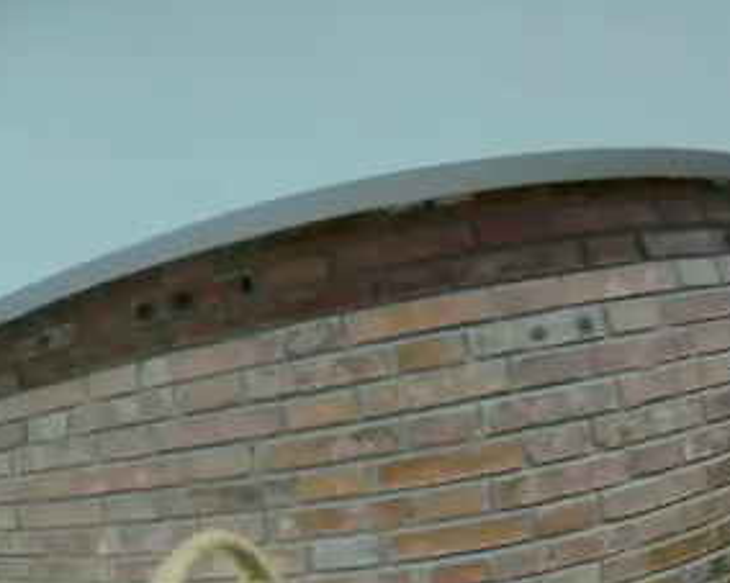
The estimated depth of the spot at pixel (x=217, y=330) from the camera is 0.623 meters.
In this image, the depth of the spot at pixel (x=494, y=517) is roughly 0.548 meters.
In camera coordinates, the spot at pixel (x=91, y=494) has a depth of 0.527 meters.
